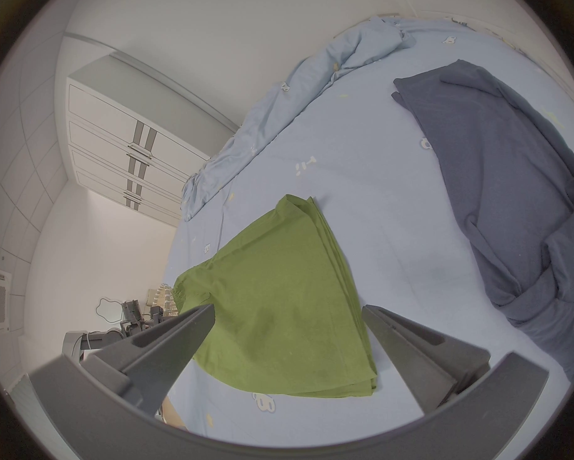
closer to viewer the point at (216, 133) vs the point at (235, 233): The point at (235, 233)
relative depth the point at (158, 118) wrt the point at (213, 186): 141 millimeters
the point at (206, 202) vs the point at (390, 301) depth delta: 597 millimeters
the point at (390, 301) distance from the point at (204, 251): 539 millimeters
the point at (204, 251) depth value: 511 millimeters
range the point at (213, 186) to the point at (235, 233): 412 millimeters
